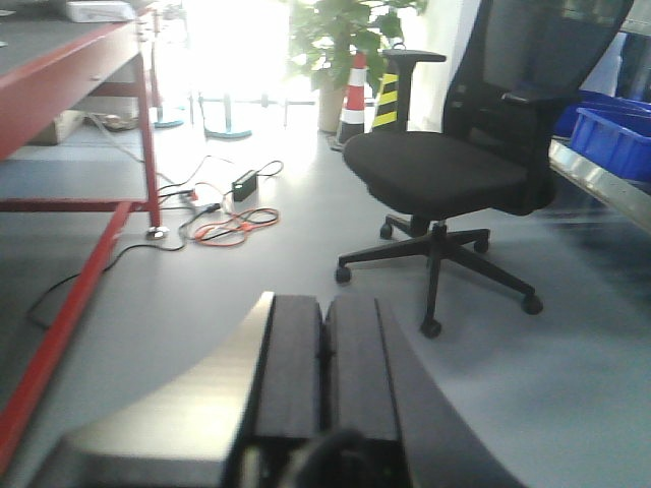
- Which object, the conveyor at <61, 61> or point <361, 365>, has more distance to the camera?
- the conveyor at <61, 61>
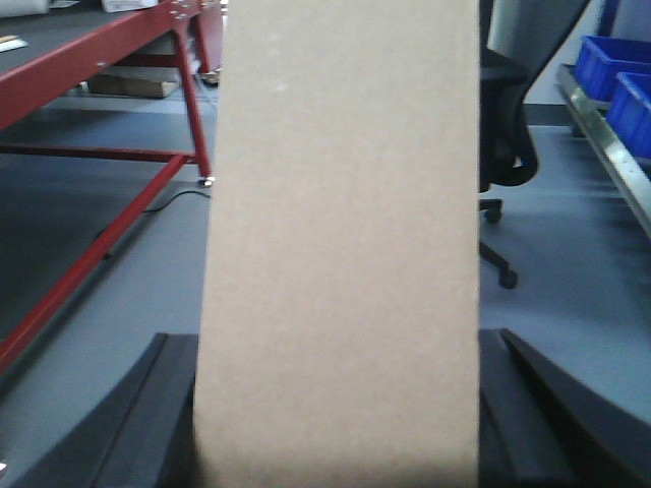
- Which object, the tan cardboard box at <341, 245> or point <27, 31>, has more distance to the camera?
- point <27, 31>
